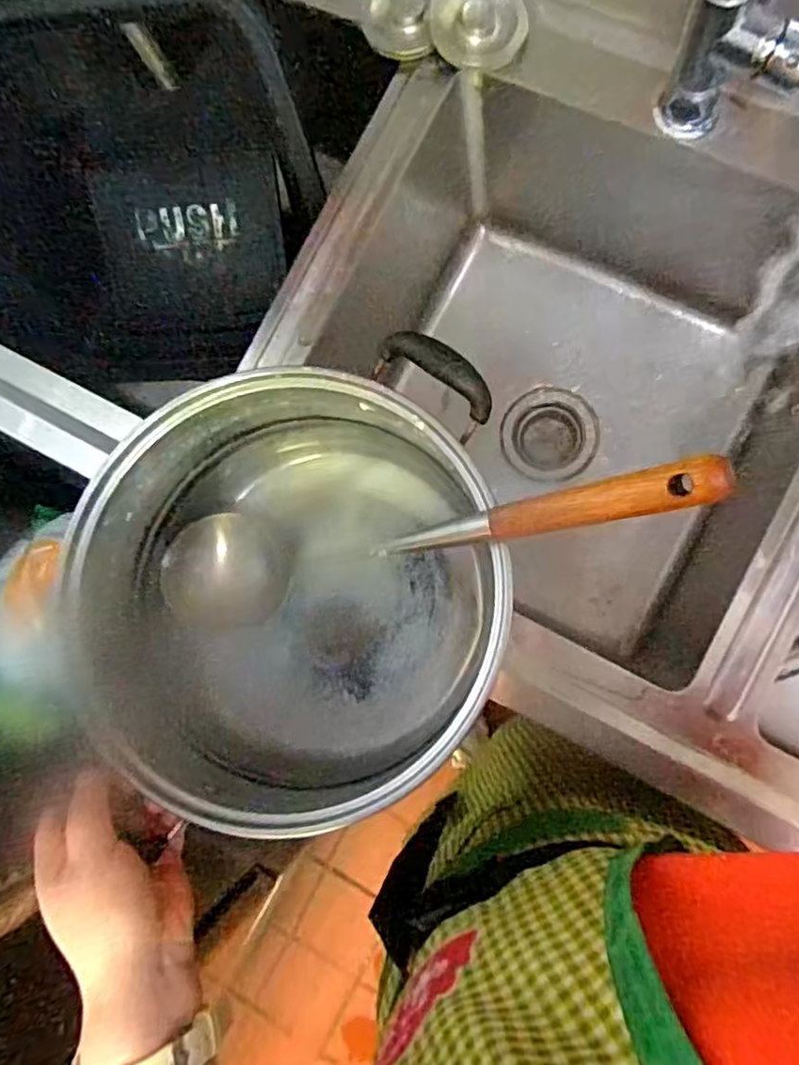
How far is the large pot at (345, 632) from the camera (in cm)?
44.9
